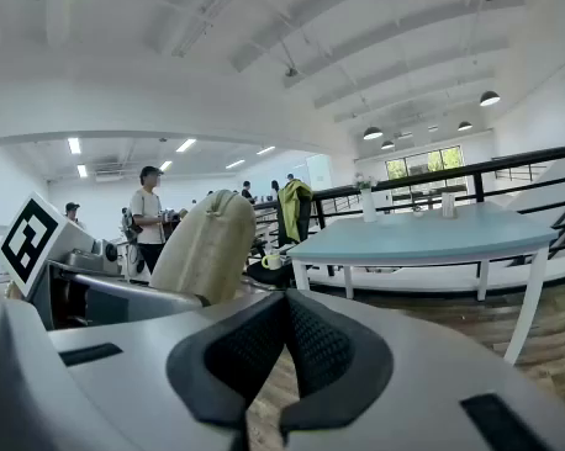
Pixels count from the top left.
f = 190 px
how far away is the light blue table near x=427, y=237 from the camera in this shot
Approximately 0.701 metres.
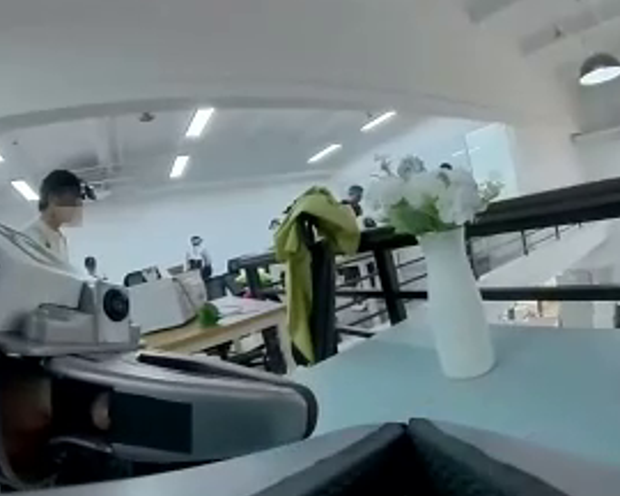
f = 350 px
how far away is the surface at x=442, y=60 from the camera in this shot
Approximately 3.655 metres.
